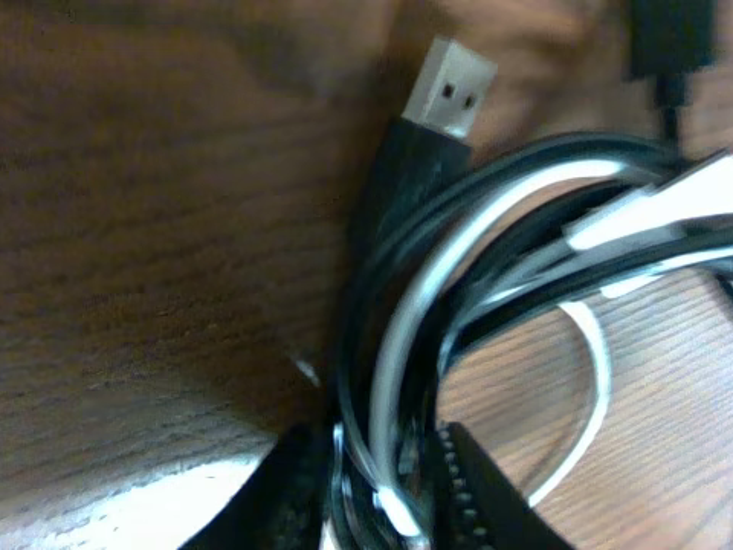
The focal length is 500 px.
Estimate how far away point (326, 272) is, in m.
0.093
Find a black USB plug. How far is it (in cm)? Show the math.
Position in the image: (425, 153)
Edges: (389, 230), (471, 51)
Size in pixels = √((471 − 389)² + (230 − 51)²) = 197 px
Physical size ≈ 3.5 cm
Distance = focal length × physical size / size in pixels = 500 × 3.5 / 197 = 8.9 cm
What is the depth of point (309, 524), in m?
0.089
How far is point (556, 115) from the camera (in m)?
0.105
